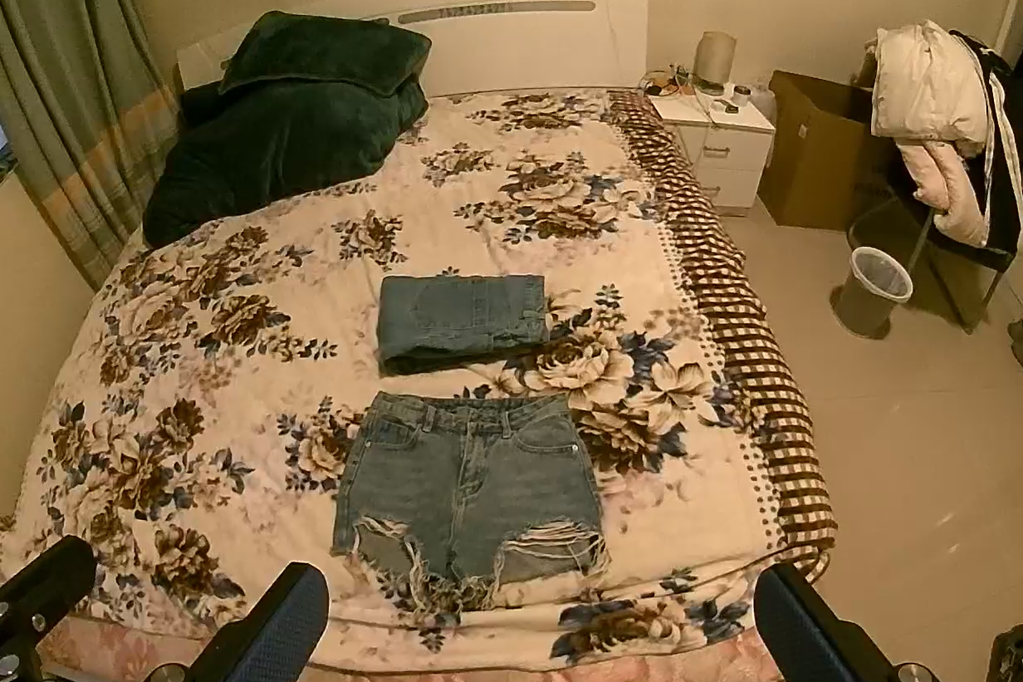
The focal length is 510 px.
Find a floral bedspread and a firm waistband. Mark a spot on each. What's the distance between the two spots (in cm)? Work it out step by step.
Floral bedspread: pixel (219, 378), depth ≈ 90.7 cm
Firm waistband: pixel (487, 415), depth ≈ 84.6 cm
Offset in the image plane ≈ 58.2 cm
Depth offset = 90.7 - 84.6 = 6.1 cm
Total distance = √(offset in the image plane² + depth offset²) = √(58.2² + 6.1²) = 58.5 cm
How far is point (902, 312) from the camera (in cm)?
170.4
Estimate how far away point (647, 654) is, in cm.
68.2
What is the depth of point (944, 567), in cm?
117.2
